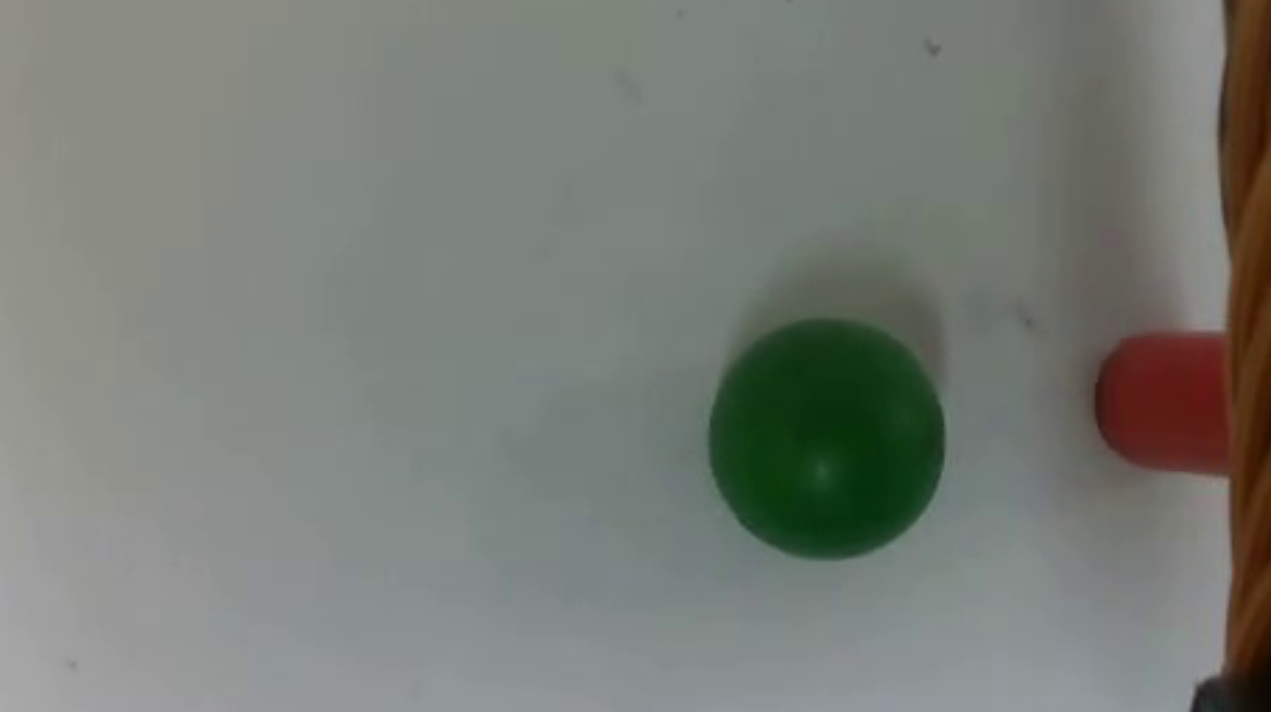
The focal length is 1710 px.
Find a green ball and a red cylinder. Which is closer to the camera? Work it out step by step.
Green ball: at (828, 434), depth ≈ 29.8 cm
Red cylinder: at (1163, 406), depth ≈ 33.4 cm
Compare the depths: 29.8 < 33.4
Closer to the camera: green ball
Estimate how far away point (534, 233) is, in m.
0.324
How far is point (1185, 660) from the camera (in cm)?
36.4
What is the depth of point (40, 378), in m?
0.297
